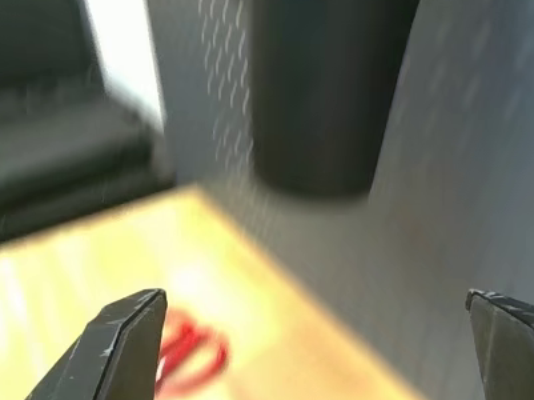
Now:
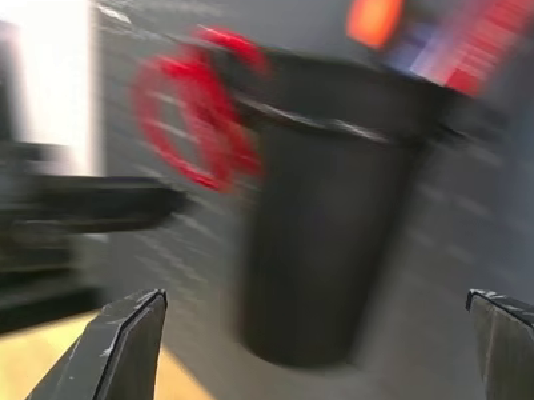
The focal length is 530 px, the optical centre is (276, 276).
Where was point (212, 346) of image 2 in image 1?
[277, 217]
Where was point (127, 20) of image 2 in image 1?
out of view
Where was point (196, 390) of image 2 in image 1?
[267, 259]
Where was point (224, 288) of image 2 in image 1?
hidden
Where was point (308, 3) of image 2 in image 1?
out of view
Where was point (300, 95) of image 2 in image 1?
out of view
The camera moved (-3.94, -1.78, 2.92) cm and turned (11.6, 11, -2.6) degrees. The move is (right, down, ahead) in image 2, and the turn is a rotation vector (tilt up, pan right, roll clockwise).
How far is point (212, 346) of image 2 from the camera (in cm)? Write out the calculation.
In image 1: (277, 217)
Lens distortion: small
With the camera's turn undone = (277, 217) rotated by (-11.6, -11, 2.6) degrees = (174, 323)
Disparity in x = 174 − 212 = -38 px
Pixels from centre = 174 − 276 = -102 px
Depth = (focal length × move right − pixels from centre × move ahead) / disparity = (530 × (-3.94) − (-102) × 2.92) / (-38) = (-2088.2 − (-297.84)) / (-38) = -1790.36 / (-38) = 47.1 cm
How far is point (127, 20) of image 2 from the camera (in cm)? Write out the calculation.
In image 1: out of view, so can't triangulate
Depth ≈ 46.6 cm
